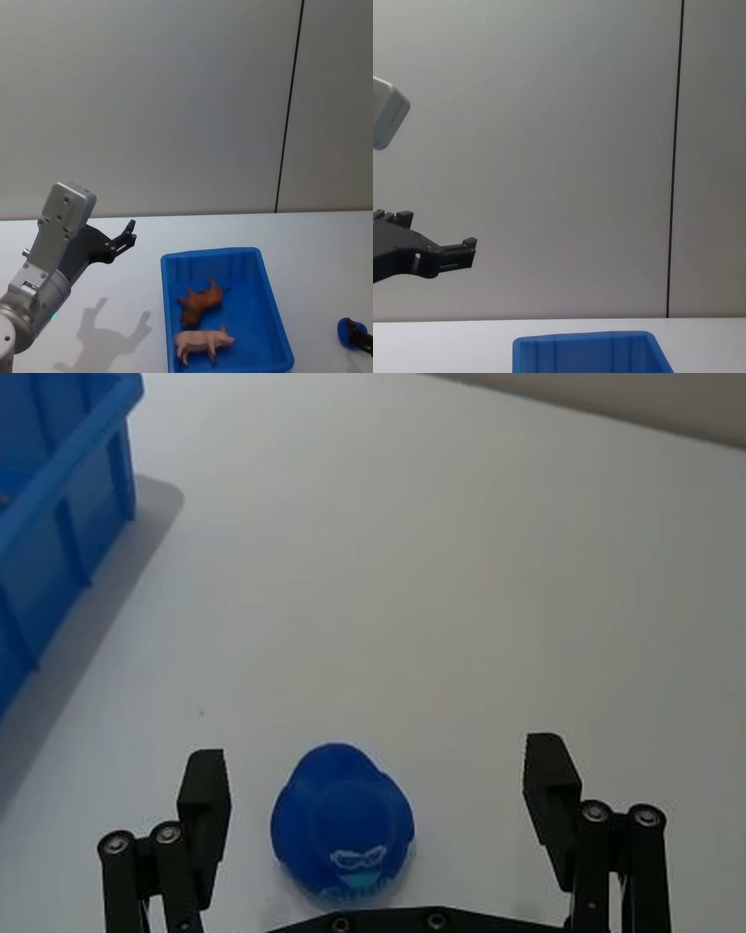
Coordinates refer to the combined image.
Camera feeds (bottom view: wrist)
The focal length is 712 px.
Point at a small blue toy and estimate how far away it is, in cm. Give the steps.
Location: (342, 822)
Edges: (289, 778), (394, 878)
Size in pixels = √((394 - 289)² + (878 - 778)²) = 145 px
True size ≈ 4.7 cm
Depth = focal length · true size / size in pixels = 712 · 4.7 / 145 = 23.1 cm
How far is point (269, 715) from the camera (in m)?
0.281
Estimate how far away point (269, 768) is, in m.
0.266
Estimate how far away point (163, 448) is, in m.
0.384
